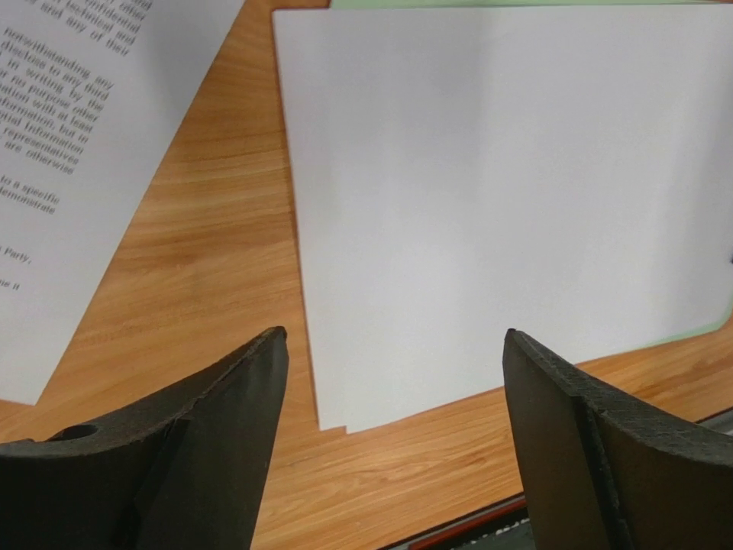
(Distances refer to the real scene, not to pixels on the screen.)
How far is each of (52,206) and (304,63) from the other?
0.108m

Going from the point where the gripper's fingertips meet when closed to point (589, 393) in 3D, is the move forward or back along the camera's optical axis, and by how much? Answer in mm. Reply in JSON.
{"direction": "back", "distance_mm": 56}

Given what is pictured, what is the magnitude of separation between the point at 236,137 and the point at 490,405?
9.12 inches

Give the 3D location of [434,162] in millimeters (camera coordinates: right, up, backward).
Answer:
(32, 52, -228)

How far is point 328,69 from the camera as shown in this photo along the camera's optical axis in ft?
0.642

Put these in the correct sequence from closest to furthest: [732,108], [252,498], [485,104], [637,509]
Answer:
[637,509] → [252,498] → [485,104] → [732,108]

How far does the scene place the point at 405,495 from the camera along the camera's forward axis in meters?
0.339

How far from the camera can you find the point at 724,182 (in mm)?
294

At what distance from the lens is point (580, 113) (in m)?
0.240

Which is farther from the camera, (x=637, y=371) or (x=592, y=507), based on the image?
(x=637, y=371)

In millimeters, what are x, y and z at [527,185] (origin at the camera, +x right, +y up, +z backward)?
(83, 46, -250)

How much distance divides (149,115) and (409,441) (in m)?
0.236

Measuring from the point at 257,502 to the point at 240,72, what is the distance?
0.148 meters

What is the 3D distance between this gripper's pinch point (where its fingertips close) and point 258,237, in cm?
9.8

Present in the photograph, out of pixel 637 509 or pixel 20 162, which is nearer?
pixel 637 509

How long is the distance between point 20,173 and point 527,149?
0.211 metres

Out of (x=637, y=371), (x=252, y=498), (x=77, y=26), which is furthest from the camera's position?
(x=637, y=371)

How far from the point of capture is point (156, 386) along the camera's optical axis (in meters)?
0.239

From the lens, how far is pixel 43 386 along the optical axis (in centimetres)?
22.2

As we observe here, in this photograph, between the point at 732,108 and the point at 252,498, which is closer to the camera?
the point at 252,498

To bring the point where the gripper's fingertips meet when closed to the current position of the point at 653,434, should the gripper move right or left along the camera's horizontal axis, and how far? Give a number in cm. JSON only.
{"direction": "right", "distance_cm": 3.5}

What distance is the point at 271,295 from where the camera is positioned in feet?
0.772

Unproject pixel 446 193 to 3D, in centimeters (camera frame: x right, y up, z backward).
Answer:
(3.9, 3.9, -23.8)

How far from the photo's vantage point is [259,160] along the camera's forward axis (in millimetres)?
205

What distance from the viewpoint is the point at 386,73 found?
20.3cm

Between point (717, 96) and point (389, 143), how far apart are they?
194 millimetres

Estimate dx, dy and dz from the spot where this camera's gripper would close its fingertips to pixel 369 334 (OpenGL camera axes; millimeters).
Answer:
(-7, -11, -115)
